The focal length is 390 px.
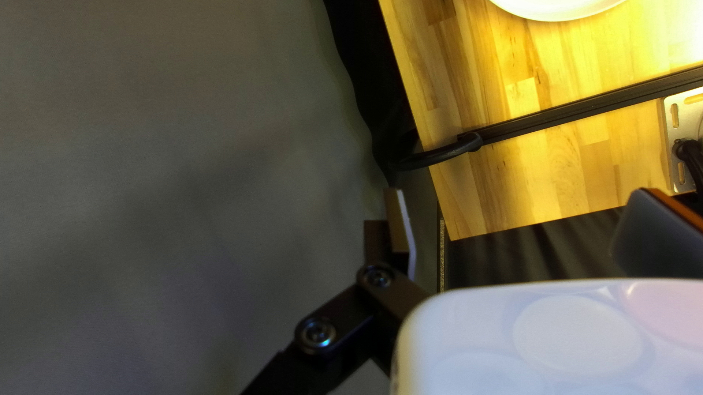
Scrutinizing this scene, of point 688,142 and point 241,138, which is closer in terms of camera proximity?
point 241,138

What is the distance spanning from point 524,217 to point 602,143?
0.436 ft

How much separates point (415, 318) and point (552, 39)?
49.5 centimetres

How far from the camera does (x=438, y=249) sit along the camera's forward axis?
597 millimetres

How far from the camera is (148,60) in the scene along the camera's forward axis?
294mm

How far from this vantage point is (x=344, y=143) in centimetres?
53.3

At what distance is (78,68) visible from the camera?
0.811ft

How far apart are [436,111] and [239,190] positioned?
0.296m

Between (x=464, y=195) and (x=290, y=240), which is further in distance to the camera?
(x=464, y=195)

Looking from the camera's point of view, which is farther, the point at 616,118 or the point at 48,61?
the point at 616,118

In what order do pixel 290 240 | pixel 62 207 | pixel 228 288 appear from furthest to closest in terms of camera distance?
1. pixel 290 240
2. pixel 228 288
3. pixel 62 207

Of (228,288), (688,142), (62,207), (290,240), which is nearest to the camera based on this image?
(62,207)

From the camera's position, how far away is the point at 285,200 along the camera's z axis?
0.397 meters

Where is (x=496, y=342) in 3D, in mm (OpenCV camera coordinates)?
(25, 24, 68)

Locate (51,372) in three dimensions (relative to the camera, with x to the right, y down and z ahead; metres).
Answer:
(-0.154, 0.086, 0.202)

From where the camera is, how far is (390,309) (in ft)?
0.309

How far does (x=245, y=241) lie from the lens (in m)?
0.338

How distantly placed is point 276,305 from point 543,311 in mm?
306

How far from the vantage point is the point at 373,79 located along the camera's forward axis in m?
0.534

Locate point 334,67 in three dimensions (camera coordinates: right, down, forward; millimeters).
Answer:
(-23, -193, 547)

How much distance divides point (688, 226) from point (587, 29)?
1.404ft

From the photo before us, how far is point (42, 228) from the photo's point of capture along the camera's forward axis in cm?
21.2

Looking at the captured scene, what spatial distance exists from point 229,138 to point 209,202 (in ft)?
0.224
